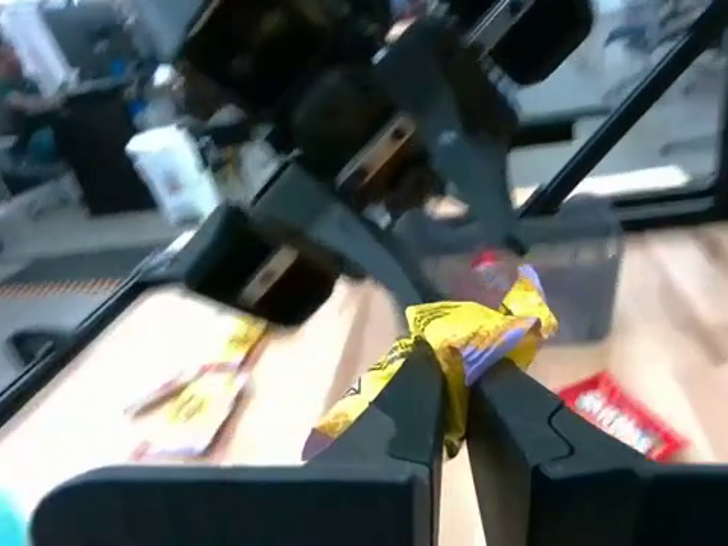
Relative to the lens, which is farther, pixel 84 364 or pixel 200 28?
pixel 84 364

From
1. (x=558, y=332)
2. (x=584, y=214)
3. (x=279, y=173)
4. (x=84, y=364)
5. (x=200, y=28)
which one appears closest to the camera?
(x=200, y=28)

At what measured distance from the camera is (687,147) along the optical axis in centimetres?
275.7

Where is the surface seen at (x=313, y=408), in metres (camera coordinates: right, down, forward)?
(-0.040, 0.110, 0.400)

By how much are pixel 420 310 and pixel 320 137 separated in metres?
0.105

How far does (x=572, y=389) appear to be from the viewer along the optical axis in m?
0.339

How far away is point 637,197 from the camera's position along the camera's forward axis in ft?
1.840

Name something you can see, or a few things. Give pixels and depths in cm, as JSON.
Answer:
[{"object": "yellow packet", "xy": [451, 348], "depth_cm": 8.9}]

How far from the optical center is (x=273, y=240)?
0.198 m

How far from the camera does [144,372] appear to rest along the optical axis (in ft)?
1.658

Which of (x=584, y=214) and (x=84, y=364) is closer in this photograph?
(x=584, y=214)

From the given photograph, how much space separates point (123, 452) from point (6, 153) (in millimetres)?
4734

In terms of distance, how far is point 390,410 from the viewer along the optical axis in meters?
0.072

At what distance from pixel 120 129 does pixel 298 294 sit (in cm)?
414.4

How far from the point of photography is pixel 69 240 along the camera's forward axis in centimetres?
395.7

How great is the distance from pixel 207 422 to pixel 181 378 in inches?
3.08

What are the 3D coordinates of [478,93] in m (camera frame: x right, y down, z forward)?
(0.040, -0.062, 0.168)

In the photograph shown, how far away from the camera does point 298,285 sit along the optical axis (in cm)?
22.3
